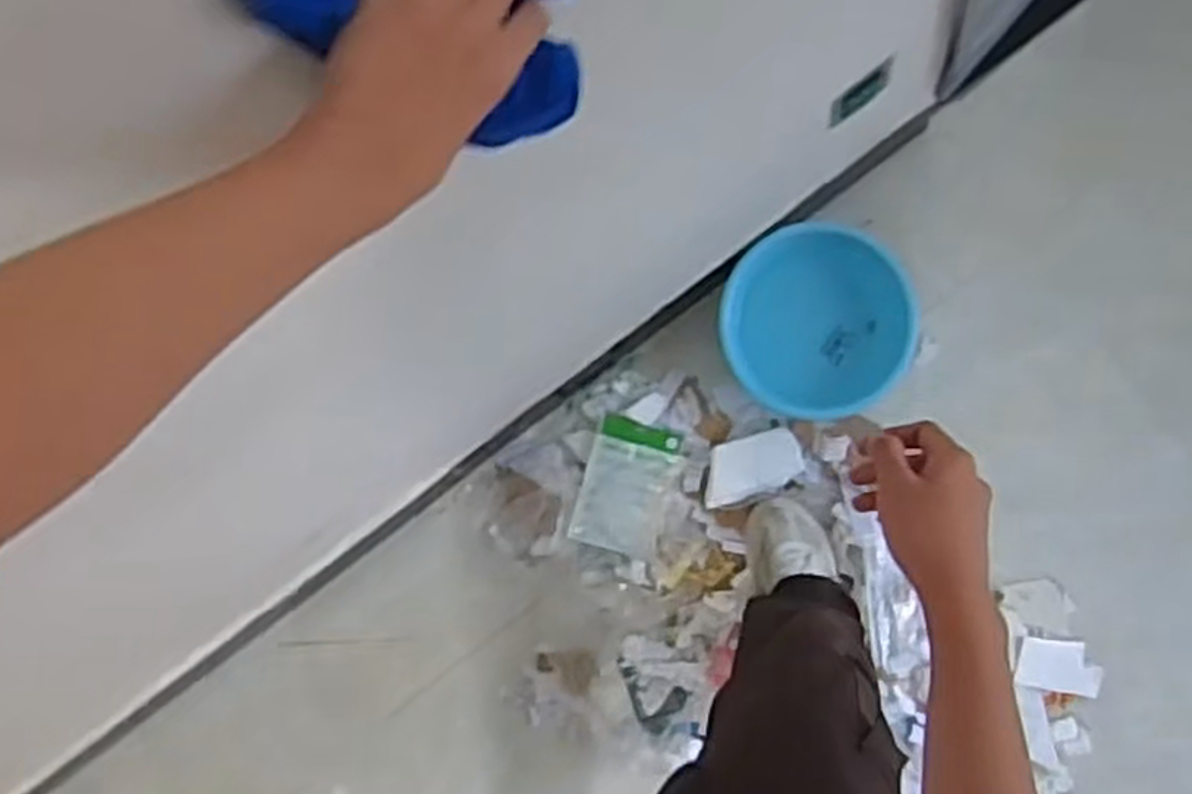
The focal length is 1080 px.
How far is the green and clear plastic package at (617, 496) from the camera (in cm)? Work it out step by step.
Edge pixels: (652, 425), (608, 557)
Real size ≈ 19.0 cm
Size in pixels = sqrt((652 - 608)^2 + (557 - 425)^2) = 139 px
Depth = focal length * real size / size in pixels = 1080 * 19.0 / 139 = 147.6 cm
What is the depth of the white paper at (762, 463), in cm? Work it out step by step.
Edge pixels: (703, 495), (807, 455)
Real size ≈ 15.2 cm
Size in pixels = sqrt((807 - 703)^2 + (495 - 455)^2) = 111 px
Depth = focal length * real size / size in pixels = 1080 * 15.2 / 111 = 147.9 cm
